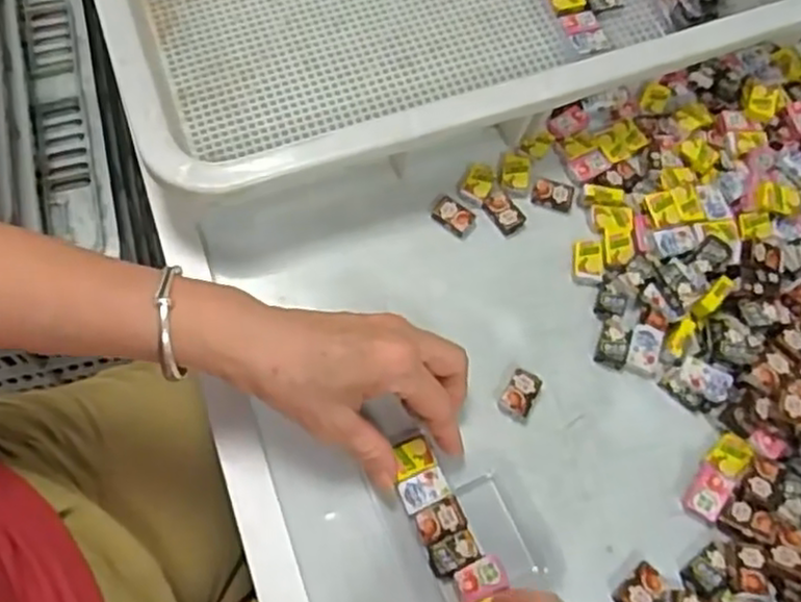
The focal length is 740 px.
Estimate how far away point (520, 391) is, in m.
0.42
